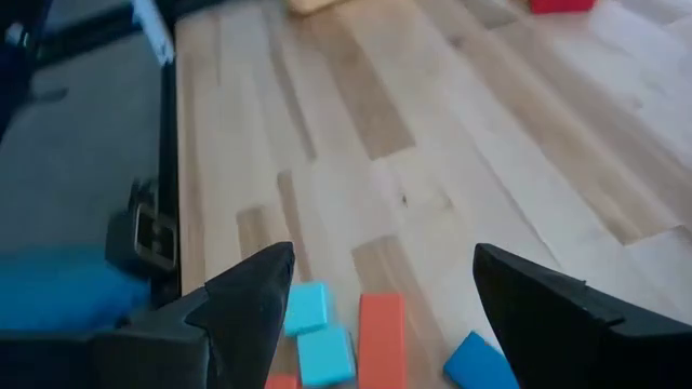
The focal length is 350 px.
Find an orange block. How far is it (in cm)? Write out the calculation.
Location: (381, 327)
Opposite edges: (358, 341), (403, 341)
Size in the image = 403 - 358 = 45 px
Real size ≈ 2.8 cm
Distance = focal length · real size / size in the image = 350 · 2.8 / 45 = 21.8 cm
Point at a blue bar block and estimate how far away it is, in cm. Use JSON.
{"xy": [477, 366], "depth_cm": 20.4}
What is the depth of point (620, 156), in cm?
27.5
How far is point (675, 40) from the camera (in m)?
0.329
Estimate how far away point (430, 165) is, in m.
0.306
